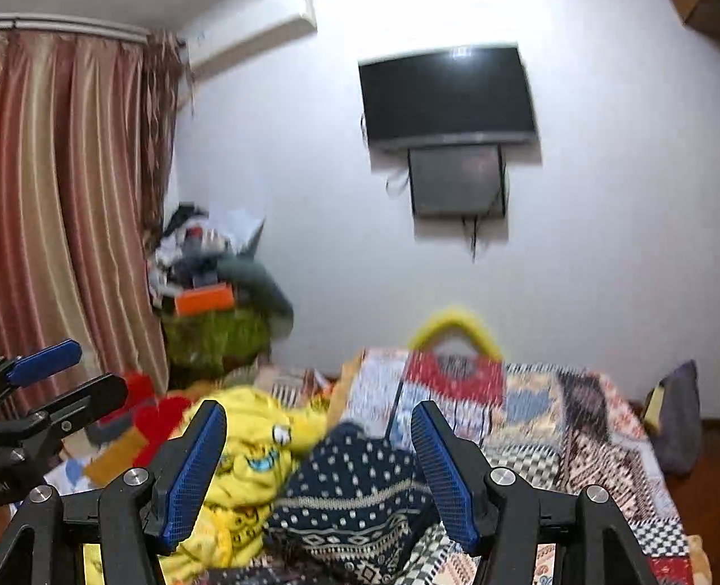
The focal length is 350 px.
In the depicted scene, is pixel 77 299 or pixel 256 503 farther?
pixel 77 299

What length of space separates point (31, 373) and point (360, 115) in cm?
159.5

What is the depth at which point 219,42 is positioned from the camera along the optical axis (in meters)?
1.47

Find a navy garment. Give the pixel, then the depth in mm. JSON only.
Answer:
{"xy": [355, 501], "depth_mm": 405}

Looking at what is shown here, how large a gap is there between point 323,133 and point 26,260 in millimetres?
1534

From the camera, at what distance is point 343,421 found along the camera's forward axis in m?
0.65

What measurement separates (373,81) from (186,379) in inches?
69.10

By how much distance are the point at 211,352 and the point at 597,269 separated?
1.76 meters

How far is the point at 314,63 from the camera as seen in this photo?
4.818 ft

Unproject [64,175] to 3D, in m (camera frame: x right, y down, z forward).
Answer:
(-1.463, -0.653, 1.210)

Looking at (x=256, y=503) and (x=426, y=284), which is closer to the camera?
(x=256, y=503)

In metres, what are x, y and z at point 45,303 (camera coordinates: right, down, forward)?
(-1.433, 0.014, 1.105)

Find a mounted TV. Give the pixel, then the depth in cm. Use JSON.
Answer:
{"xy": [448, 96], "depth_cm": 122.9}

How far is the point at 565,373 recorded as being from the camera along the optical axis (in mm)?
747

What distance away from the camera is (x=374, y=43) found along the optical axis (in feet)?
4.38

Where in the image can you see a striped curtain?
[17, 203]

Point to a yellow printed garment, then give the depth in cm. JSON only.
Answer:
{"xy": [248, 456], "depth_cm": 49.4}

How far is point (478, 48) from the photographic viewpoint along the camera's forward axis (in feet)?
3.69

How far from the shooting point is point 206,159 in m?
1.85

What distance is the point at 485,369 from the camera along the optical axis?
2.650ft

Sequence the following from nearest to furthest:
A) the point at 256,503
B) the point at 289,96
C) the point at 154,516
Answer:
the point at 154,516, the point at 256,503, the point at 289,96
